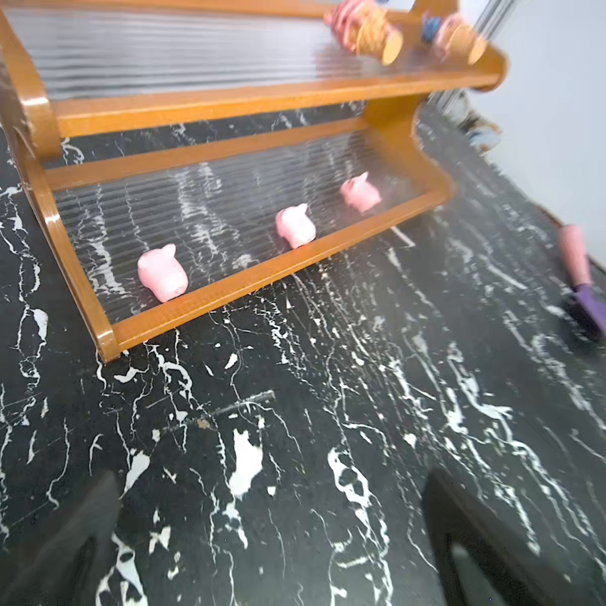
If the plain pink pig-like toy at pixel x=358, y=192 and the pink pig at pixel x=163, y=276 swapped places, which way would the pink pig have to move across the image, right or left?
Right.

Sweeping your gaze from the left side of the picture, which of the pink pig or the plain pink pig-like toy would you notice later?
The plain pink pig-like toy.

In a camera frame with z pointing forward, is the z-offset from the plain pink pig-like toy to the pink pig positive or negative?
Negative.

